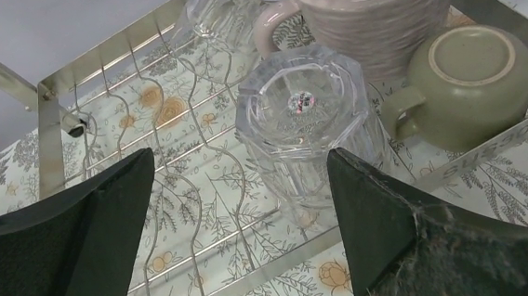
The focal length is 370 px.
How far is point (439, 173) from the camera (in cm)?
19.9
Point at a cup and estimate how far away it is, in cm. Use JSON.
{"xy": [468, 92], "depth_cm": 18.7}
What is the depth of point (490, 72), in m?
0.185
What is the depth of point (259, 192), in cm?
30.9
